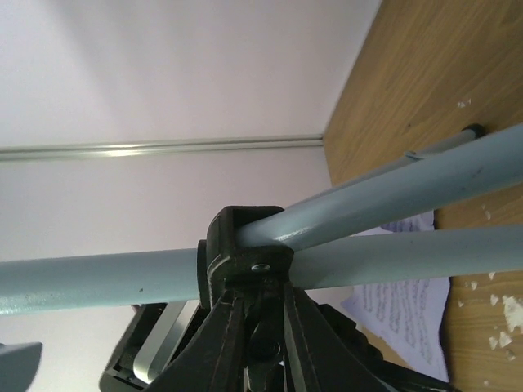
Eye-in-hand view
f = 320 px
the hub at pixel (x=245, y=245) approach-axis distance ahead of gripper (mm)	7
